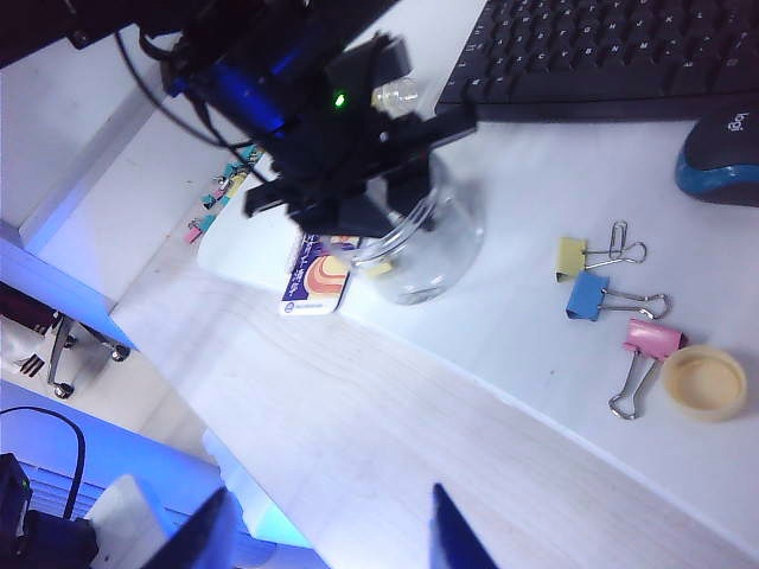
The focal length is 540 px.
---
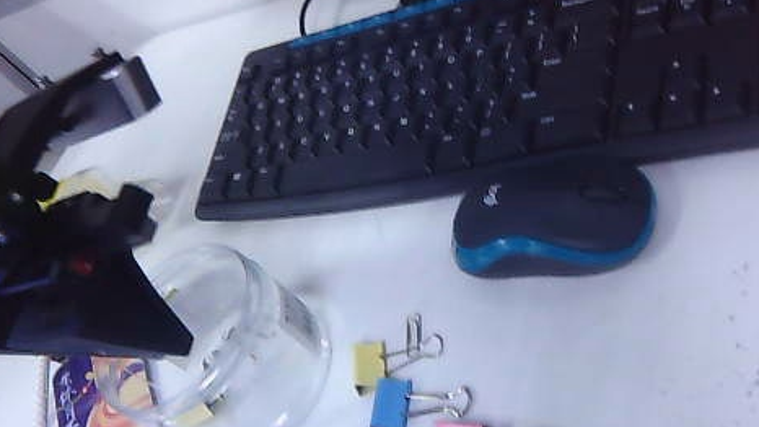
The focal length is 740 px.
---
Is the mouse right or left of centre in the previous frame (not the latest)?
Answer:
right
